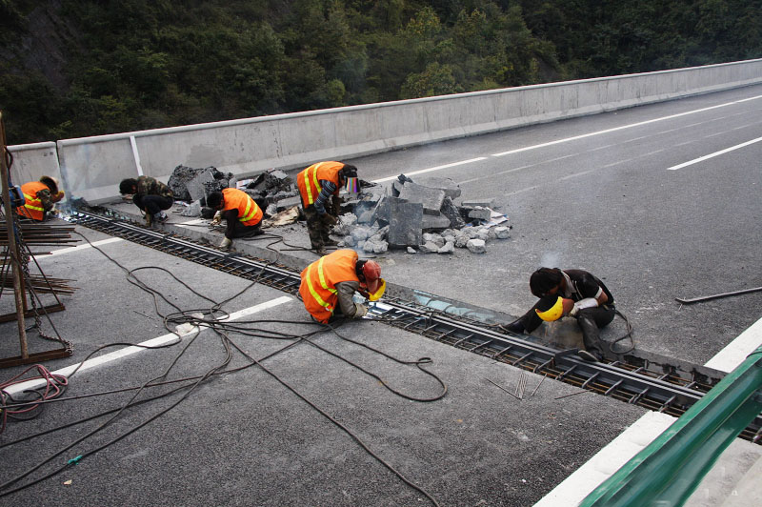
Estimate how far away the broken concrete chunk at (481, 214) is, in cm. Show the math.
Edge pixels: (468, 213), (491, 216)
True size ~ 36.3 cm
Size in the image = sqrt((491 - 468)**2 + (216 - 213)**2) = 23 px
Focal length ~ 570 px
Depth = focal length * true size / size in the image = 570 * 36.3 / 23 = 899.6 cm
